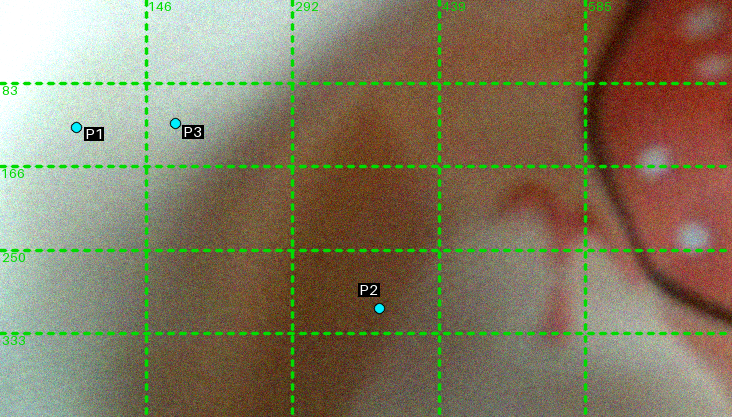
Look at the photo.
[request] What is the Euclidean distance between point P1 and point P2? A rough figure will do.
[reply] 21mm
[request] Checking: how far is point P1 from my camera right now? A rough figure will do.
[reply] 53mm
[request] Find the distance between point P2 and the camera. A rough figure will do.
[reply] 55mm
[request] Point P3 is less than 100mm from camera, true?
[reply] yes
